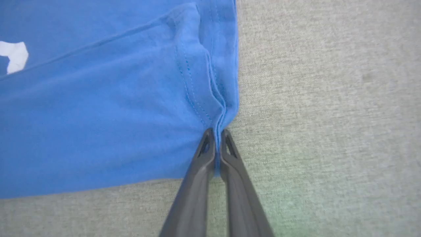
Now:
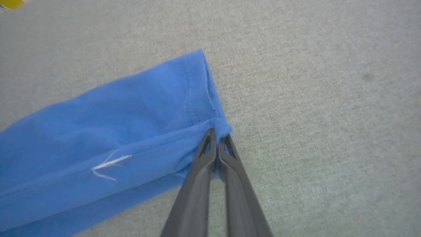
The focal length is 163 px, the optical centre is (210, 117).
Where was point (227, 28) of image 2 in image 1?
[288, 9]
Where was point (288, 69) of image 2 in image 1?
[364, 77]
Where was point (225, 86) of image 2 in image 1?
[281, 88]
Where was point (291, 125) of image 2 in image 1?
[361, 152]
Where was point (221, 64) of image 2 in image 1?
[278, 58]
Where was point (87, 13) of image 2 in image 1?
out of view
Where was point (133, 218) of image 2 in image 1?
out of view
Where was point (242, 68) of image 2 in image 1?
[305, 68]
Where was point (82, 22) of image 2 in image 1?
out of view
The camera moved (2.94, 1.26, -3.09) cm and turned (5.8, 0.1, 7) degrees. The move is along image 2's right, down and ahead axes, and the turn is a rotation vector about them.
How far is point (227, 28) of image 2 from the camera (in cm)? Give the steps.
Same point in image 1: (288, 9)
Lens distortion: small
Without the rotation = (288, 9) rotated by (-5.8, -0.1, -7) degrees = (271, 23)
Disparity in x = 271 - 227 = 44 px
Pixels from centre = 271 - 210 = 61 px
Depth = (focal length * move right - pixels from centre * move ahead) / disparity = (163 * 2.94 - 61 * (-3.09)) / 44 = (479.22 - (-188.49)) / 44 = 667.71 / 44 = 15.2 cm
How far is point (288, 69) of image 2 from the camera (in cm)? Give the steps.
Same point in image 1: (364, 77)
Lens distortion: too large to triangulate
Estimated depth: about 13.2 cm
